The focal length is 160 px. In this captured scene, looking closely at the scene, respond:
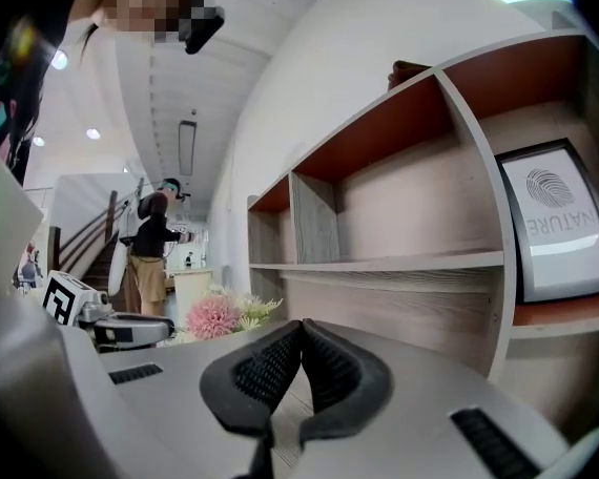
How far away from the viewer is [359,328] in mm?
320

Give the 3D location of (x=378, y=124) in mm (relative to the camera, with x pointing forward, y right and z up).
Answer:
(197, 122, 176)

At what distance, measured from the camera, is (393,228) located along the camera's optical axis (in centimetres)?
27.3

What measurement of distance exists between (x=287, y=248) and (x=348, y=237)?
0.914 feet

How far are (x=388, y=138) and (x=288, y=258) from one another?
1.554ft

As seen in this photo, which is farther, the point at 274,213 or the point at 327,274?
the point at 274,213

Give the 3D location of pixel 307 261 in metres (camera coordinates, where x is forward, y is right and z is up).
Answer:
(0.317, 0.016, -0.043)

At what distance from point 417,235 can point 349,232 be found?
150mm

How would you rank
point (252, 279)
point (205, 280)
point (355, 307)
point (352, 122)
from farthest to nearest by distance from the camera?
point (205, 280) > point (252, 279) > point (355, 307) > point (352, 122)

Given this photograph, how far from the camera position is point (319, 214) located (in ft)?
1.163

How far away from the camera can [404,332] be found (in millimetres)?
237

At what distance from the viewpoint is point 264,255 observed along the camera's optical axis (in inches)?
23.45

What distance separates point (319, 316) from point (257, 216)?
1.369 feet

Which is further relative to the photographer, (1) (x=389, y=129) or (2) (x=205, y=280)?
(2) (x=205, y=280)

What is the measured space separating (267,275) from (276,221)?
222mm

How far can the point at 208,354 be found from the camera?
0.179 feet

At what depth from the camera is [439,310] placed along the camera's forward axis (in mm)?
192

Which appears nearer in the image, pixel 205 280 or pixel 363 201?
pixel 363 201

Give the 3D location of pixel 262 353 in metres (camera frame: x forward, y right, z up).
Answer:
(0.063, -0.017, -0.052)

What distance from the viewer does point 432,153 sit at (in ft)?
0.671

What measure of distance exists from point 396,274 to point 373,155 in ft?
0.756

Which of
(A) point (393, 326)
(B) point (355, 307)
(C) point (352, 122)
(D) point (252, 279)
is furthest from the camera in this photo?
(D) point (252, 279)

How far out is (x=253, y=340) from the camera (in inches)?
2.85
